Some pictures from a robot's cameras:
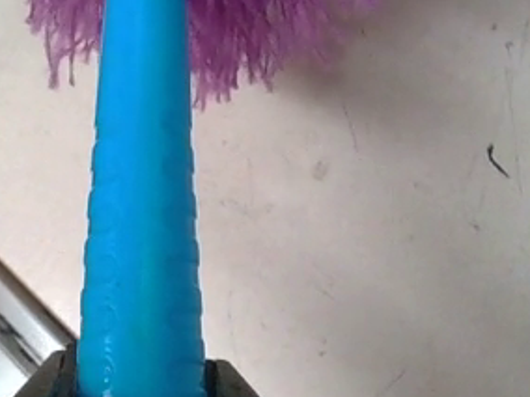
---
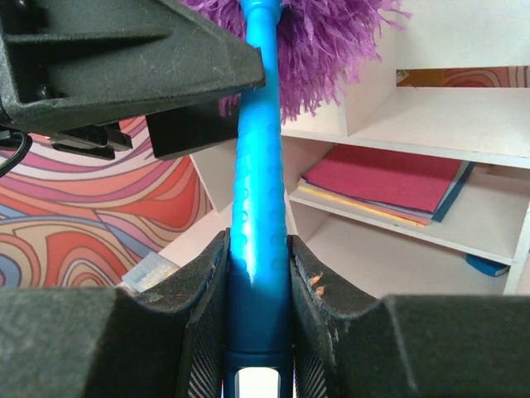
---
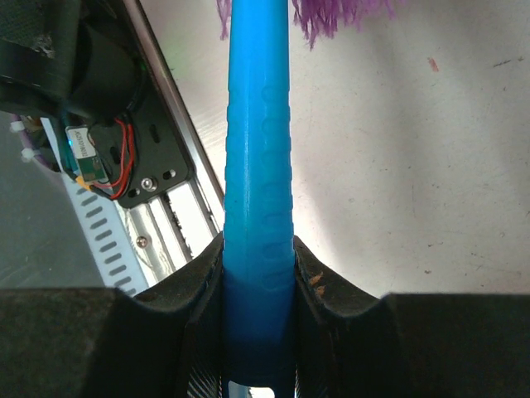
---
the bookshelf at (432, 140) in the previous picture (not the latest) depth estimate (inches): 13.3
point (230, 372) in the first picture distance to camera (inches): 5.1
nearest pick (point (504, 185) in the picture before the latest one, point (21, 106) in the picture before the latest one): point (21, 106) in the picture before the latest one
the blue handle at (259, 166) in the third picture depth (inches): 3.7
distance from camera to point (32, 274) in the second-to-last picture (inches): 24.1
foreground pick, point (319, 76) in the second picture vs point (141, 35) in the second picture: point (141, 35) in the second picture
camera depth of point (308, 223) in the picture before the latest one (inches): 24.2
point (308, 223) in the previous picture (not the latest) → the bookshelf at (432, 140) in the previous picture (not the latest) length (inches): 12.2
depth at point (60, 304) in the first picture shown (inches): 10.6
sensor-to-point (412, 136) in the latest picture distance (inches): 9.0
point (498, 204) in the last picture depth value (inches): 8.6
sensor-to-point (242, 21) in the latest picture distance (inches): 3.8
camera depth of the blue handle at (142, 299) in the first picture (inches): 4.6
